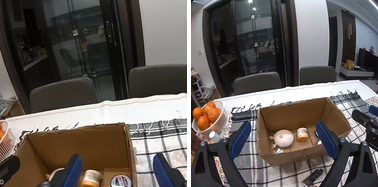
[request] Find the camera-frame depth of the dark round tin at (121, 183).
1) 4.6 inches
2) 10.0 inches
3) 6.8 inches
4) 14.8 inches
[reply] 2
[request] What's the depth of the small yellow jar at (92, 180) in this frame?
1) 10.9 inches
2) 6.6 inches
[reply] 1
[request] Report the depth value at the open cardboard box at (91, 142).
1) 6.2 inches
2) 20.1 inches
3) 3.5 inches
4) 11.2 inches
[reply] 4
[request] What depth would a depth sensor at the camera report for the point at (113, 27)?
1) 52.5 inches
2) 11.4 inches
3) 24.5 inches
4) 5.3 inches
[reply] 1
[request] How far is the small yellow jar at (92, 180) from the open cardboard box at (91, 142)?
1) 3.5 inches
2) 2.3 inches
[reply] 1
